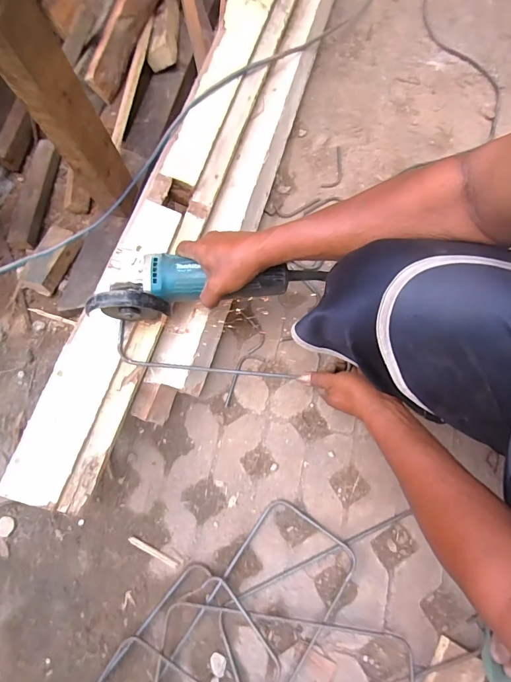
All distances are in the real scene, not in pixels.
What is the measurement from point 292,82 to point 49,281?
24.05 inches

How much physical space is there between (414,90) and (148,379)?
0.813 metres

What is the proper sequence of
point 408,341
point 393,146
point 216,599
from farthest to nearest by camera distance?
point 393,146, point 216,599, point 408,341

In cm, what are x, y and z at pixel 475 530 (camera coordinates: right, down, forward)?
(19.2, 16.6, 34.1)

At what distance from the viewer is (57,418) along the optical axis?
539mm

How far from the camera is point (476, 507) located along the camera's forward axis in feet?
1.163

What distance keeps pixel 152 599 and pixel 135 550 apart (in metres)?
0.074

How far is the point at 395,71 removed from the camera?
0.852 metres

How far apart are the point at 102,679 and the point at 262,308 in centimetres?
62.4

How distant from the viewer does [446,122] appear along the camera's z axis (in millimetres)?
805

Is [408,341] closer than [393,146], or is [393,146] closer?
[408,341]

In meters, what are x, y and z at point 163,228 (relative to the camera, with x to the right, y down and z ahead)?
(-0.148, -0.179, 0.625)

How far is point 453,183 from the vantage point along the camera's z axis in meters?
0.366

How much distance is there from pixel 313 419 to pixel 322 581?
0.790 feet

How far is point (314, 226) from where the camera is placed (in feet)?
1.451

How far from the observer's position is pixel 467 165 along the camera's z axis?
1.179ft

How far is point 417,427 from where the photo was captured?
1.505ft

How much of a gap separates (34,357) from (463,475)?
71.1cm

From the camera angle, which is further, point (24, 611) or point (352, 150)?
point (352, 150)

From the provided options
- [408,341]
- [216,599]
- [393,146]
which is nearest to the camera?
[408,341]

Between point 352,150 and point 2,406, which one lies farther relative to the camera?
point 352,150

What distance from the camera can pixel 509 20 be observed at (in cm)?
84.4

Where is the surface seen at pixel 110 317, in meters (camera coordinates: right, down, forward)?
(-0.211, -0.034, 0.568)
